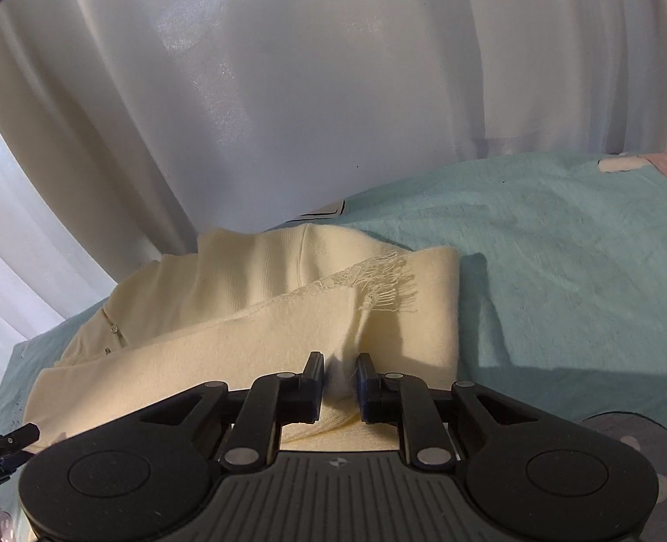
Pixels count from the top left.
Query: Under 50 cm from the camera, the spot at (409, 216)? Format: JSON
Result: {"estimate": true}
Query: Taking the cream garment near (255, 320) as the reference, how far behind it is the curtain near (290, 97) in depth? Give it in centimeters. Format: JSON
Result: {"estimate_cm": 10.1}
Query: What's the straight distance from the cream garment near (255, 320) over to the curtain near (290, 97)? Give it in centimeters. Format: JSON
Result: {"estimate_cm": 21.5}
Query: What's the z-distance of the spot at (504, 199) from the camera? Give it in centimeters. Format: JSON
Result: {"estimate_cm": 22.0}
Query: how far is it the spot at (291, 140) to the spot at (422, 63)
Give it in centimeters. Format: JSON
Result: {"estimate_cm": 15.0}
